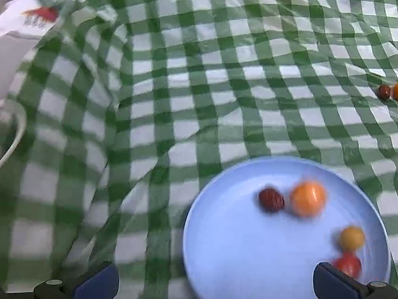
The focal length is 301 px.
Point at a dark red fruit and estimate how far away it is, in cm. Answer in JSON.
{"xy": [271, 199], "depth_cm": 30.3}
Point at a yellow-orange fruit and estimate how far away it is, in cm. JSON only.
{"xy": [352, 237], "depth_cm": 26.7}
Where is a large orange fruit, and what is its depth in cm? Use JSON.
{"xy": [309, 198], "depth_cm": 28.8}
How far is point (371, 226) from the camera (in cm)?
27.6
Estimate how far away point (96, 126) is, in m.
0.341
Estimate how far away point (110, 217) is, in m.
0.298
